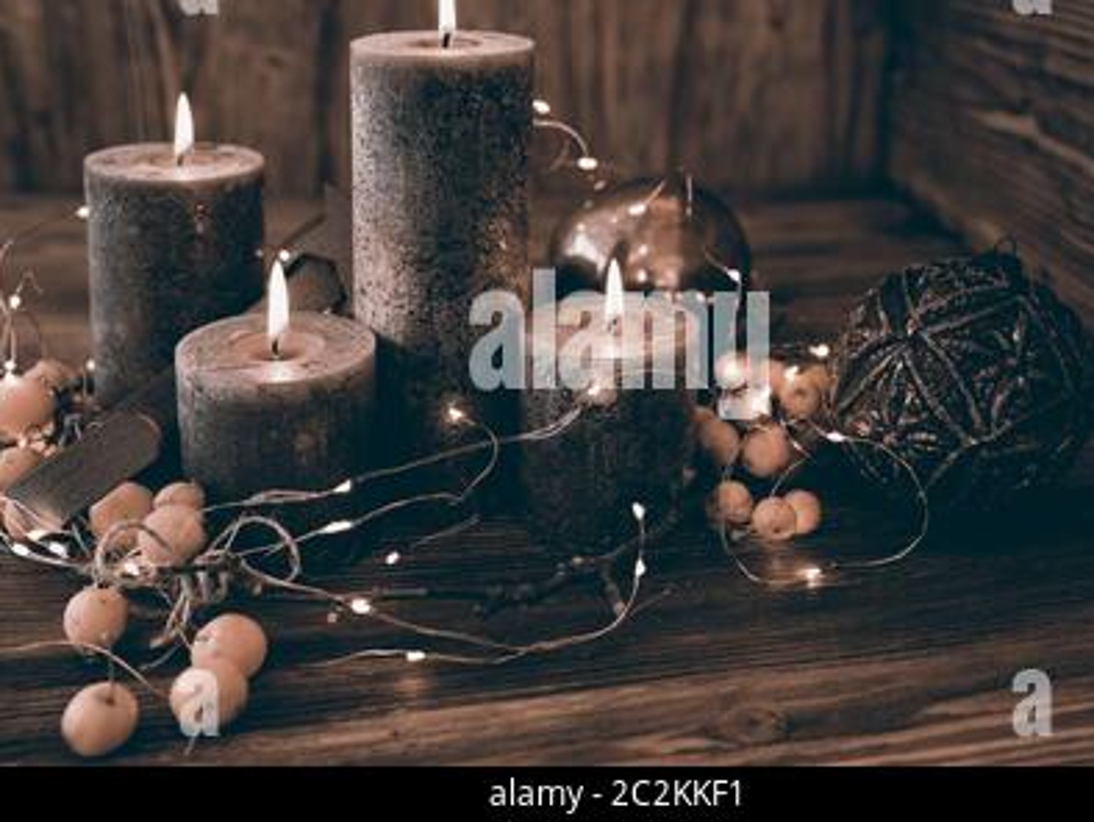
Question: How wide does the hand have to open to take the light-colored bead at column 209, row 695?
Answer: 24 mm.

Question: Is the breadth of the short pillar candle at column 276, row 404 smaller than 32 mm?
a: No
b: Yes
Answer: a: No

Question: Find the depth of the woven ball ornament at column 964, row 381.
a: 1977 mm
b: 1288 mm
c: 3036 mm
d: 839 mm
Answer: d: 839 mm

